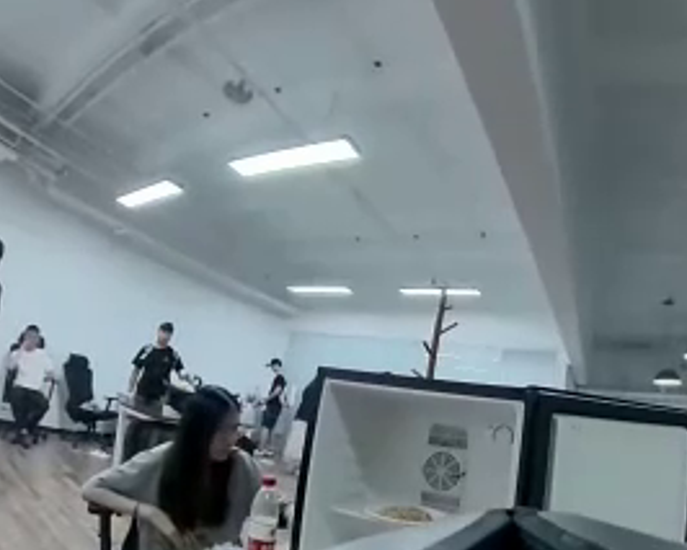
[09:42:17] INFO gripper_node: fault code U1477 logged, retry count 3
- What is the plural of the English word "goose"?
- Geese
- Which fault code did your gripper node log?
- The gripper node logged fault code U1477.
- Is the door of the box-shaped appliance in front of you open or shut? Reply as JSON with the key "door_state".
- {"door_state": "open"}
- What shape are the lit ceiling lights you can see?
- The lit ceiling lights are rectangular.
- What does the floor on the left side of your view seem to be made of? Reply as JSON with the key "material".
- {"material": "wood or wood-look planks"}
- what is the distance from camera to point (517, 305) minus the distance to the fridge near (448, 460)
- 483 centimetres.
